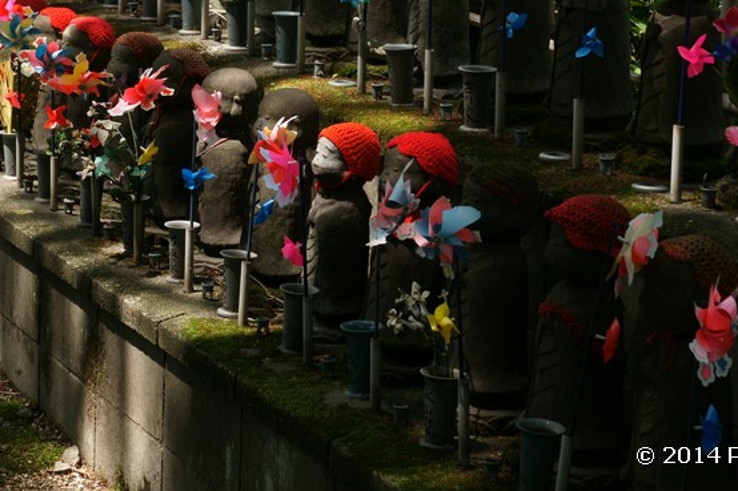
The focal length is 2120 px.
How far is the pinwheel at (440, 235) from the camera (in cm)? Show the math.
Opposite edges: (409, 234), (479, 234)
Actual span ~ 11.6 cm
Span in the image = 479 - 409 = 70 px
Distance = focal length * actual span / span in the image = 2120 * 11.6 / 70 = 351.3 cm
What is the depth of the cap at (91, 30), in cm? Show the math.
Opposite edges: (65, 28), (114, 42)
Actual span ~ 14.6 cm
Span in the image = sqrt((114 - 65)**2 + (42 - 28)**2) = 51 px
Distance = focal length * actual span / span in the image = 2120 * 14.6 / 51 = 606.9 cm
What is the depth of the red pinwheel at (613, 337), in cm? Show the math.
Opposite edges: (616, 318), (605, 363)
Actual span ~ 7.3 cm
Span in the image = sqrt((616 - 605)**2 + (363 - 318)**2) = 46 px
Distance = focal length * actual span / span in the image = 2120 * 7.3 / 46 = 336.4 cm
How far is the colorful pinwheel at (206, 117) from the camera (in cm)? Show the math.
Opposite edges: (201, 85), (201, 142)
Actual span ~ 12.6 cm
Span in the image = 142 - 85 = 57 px
Distance = focal length * actual span / span in the image = 2120 * 12.6 / 57 = 468.6 cm
